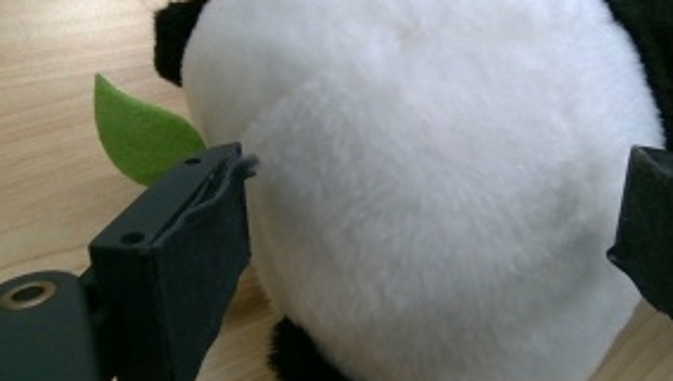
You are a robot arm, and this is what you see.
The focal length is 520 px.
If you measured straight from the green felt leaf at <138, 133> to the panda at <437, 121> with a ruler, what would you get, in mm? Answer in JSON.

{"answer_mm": 91}

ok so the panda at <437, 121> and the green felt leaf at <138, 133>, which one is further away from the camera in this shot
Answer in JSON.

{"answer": "green felt leaf"}

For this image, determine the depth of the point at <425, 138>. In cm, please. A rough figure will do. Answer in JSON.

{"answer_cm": 11}

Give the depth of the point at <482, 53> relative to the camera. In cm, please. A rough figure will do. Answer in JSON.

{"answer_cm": 11}

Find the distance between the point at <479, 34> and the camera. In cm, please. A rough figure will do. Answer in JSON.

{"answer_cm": 11}

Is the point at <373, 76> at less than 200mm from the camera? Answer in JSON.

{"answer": true}

